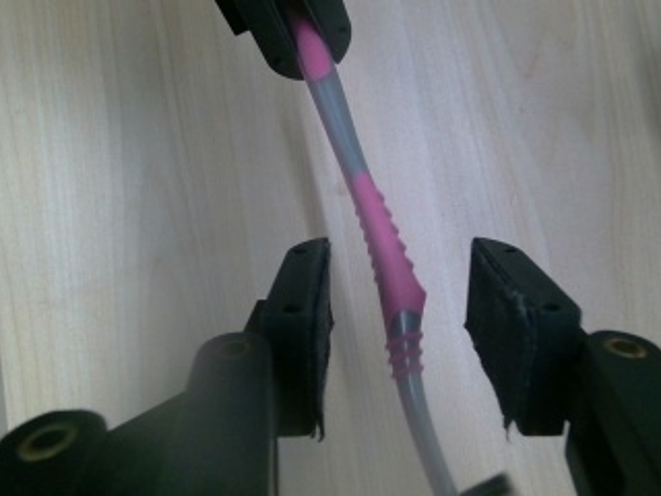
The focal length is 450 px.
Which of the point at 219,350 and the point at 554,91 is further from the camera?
the point at 554,91

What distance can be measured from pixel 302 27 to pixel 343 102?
0.080 ft

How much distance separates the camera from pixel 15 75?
205 millimetres

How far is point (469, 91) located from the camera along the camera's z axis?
0.624 ft

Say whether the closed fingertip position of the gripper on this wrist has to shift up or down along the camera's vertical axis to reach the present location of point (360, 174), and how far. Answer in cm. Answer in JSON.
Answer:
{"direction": "up", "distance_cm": 2.8}

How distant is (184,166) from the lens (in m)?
0.196

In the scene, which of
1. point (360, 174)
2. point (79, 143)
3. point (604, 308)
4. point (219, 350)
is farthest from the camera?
point (79, 143)

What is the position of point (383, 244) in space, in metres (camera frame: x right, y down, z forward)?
(0.011, -0.001, 0.092)

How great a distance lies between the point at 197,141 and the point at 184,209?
3.0cm

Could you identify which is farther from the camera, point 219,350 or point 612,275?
point 612,275

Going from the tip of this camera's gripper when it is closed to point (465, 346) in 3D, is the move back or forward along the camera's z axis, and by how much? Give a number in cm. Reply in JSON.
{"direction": "forward", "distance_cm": 7.1}

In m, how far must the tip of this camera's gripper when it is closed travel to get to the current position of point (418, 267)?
0.078

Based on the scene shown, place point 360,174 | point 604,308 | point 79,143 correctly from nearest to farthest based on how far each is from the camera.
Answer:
1. point 360,174
2. point 604,308
3. point 79,143

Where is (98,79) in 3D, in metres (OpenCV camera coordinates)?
(-0.101, -0.074, 0.202)

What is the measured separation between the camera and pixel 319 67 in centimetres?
12.5

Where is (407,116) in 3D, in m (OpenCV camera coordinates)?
(0.034, -0.056, 0.191)

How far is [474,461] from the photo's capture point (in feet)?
0.588

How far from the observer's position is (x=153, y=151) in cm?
19.8

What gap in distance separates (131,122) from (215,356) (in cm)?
16.1

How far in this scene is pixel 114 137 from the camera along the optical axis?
199 millimetres

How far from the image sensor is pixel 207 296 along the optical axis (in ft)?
0.627

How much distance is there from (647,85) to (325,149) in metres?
0.143

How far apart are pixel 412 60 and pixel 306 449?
6.71 inches

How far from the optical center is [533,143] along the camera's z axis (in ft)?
0.612

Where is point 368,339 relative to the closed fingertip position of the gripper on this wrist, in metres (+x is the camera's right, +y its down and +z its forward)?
(0.000, 0.030, 0.074)

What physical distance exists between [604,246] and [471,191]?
61 mm

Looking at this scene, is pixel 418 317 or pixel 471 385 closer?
pixel 418 317
